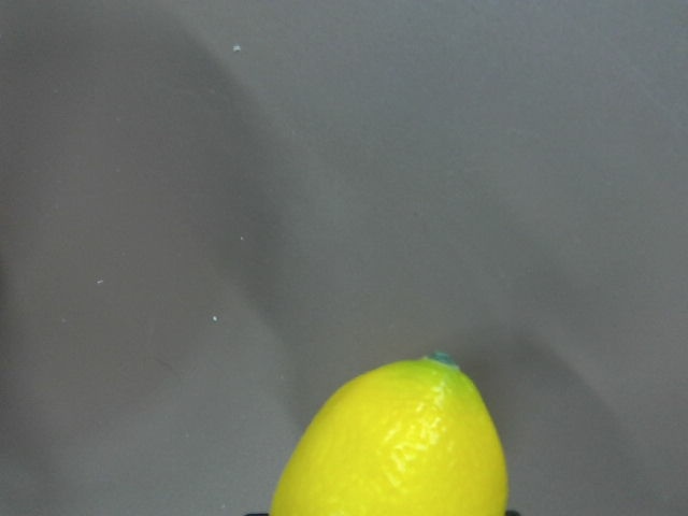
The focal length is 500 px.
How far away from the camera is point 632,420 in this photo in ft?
0.547

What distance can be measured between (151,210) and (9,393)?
9.3 centimetres

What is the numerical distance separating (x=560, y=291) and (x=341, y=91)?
0.346 ft

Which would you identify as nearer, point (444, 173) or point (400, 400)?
point (400, 400)

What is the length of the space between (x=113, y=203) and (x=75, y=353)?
0.060m

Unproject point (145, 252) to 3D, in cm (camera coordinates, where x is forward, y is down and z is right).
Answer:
(19.2, -0.3, -7.6)

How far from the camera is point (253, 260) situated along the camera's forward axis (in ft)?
0.611

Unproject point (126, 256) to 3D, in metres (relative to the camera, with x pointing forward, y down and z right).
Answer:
(0.193, -0.002, -0.084)

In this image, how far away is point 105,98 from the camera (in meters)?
0.196

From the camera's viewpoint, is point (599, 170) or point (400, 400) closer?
point (400, 400)

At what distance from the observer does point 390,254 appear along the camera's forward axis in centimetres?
17.9

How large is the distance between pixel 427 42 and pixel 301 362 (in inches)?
4.91

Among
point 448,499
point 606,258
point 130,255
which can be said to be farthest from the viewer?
point 130,255

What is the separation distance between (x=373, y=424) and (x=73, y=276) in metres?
0.135

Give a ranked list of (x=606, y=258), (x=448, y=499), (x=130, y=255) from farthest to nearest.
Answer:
(x=130, y=255), (x=606, y=258), (x=448, y=499)

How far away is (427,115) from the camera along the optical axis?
17.9cm

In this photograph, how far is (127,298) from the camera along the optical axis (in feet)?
0.631

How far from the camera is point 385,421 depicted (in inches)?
5.19

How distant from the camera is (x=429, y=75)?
0.180 metres

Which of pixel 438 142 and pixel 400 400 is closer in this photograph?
pixel 400 400

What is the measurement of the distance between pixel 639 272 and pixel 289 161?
128 mm

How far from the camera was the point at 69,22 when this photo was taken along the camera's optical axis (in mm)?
200

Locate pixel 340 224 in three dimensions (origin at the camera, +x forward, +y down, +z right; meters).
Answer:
(0.182, -0.013, -0.002)
